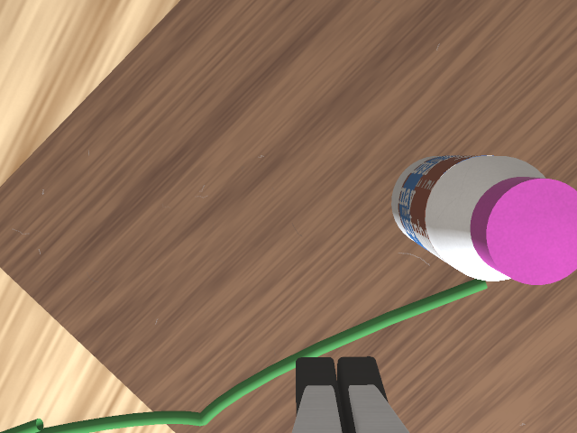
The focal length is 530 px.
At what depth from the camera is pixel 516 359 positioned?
0.258 m

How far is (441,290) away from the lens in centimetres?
25.4

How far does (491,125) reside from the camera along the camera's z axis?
246 millimetres

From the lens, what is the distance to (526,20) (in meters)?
0.240

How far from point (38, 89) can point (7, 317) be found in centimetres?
10.9

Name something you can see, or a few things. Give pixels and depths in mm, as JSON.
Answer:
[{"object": "bottle", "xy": [489, 216], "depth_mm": 148}]

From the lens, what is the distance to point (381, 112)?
9.63 inches

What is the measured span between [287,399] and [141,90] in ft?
0.529

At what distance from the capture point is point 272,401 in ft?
0.852

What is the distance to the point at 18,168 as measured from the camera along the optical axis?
24.6 cm

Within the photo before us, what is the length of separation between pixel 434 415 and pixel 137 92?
209mm

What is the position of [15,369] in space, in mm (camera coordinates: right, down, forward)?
(-133, 74, 260)

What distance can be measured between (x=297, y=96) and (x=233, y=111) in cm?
3.0

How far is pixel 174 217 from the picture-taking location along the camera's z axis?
24.9cm

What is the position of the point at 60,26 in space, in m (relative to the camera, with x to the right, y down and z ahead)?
(-0.103, -0.086, 0.242)

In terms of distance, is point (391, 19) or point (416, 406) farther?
point (416, 406)
